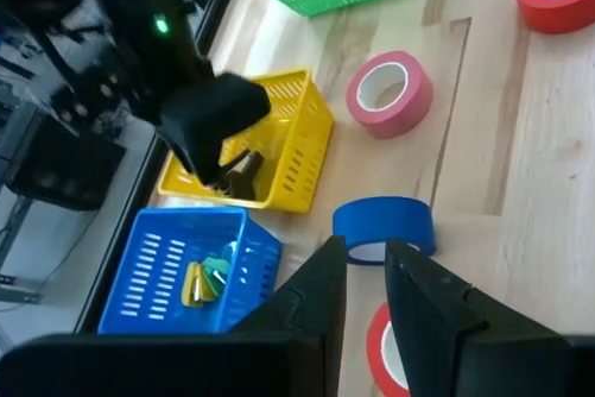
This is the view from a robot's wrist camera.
If a cloth is pulled across the picture starting from the left edge, which gets covered first: the blue tape roll at pixel (378, 219) or the red tape roll at pixel (559, 12)?
Answer:
the blue tape roll
Which arrow key, left or right, moves a cursor on this image from the red tape roll at pixel (559, 12) toward the blue tape roll at pixel (378, 219)?
Answer:
left
